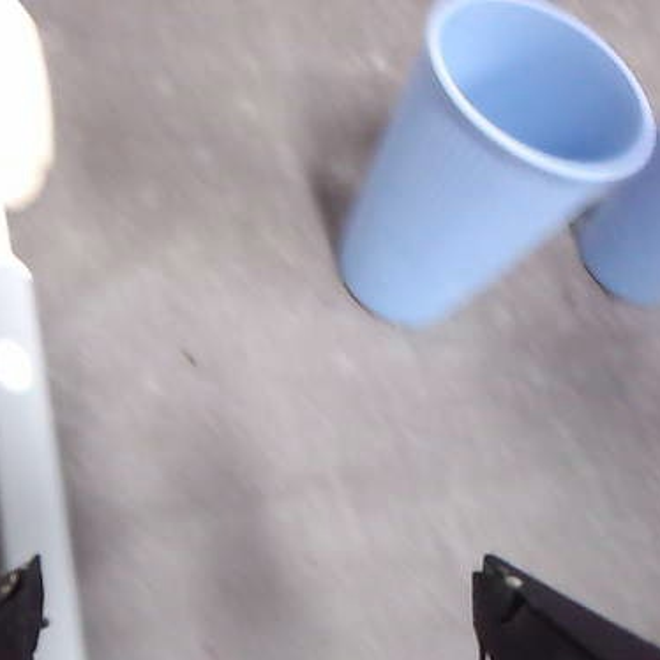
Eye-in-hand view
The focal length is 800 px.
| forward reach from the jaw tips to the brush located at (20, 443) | 11.4 cm |
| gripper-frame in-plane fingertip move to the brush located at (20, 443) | 7.4 cm to the left; 2.0 cm down |
